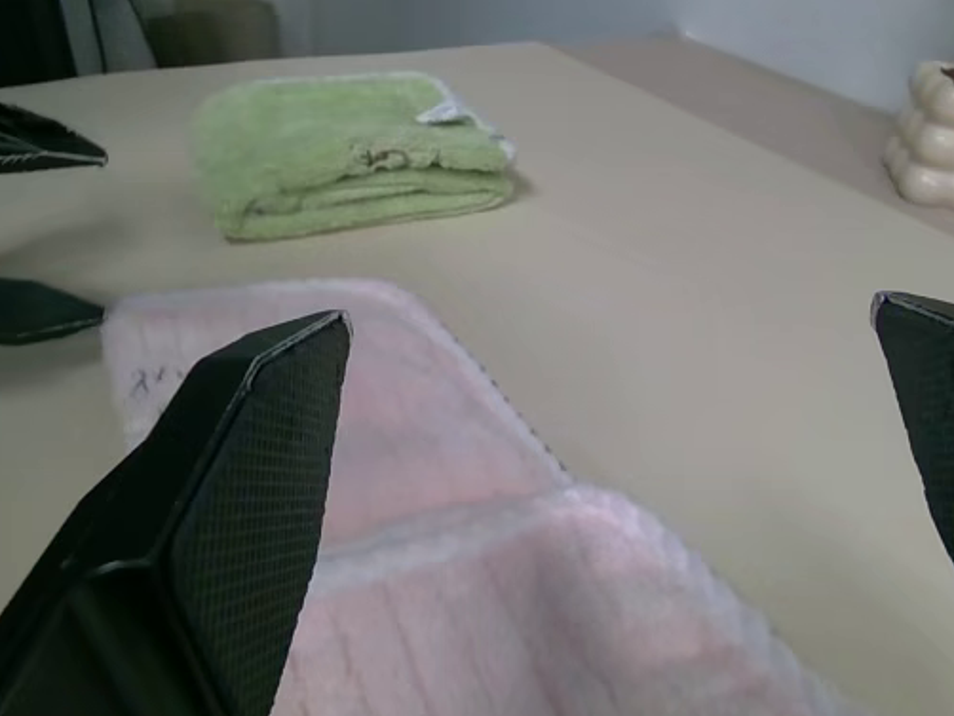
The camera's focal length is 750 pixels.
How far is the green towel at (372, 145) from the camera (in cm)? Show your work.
Real span: about 15.8 cm
Edges: (199, 169), (490, 129)
Span in the image = sqrt((490 - 199)^2 + (169 - 129)^2) = 294 px
Depth = focal length * real span / span in the image = 750 * 15.8 / 294 = 40.3 cm
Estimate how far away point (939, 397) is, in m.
0.084
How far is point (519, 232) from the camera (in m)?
0.412
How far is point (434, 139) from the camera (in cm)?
40.9
